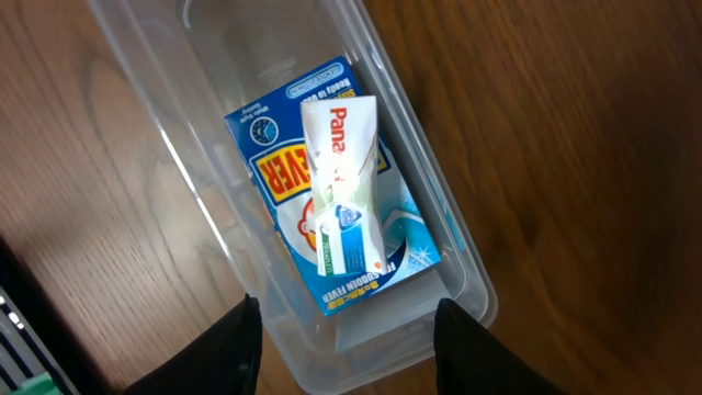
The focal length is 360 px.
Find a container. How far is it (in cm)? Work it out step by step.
Pixel: (211, 53)
Edge pixels: (202, 209), (407, 100)
Size in the image = √((407 − 202)² + (209 − 100)²) = 232 px
Actual size ≈ 19.8 cm
Depth = focal length × actual size / size in the image = 360 × 19.8 / 232 = 30.7 cm
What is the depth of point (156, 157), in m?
0.304
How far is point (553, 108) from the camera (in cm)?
28.7
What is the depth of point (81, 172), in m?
0.308
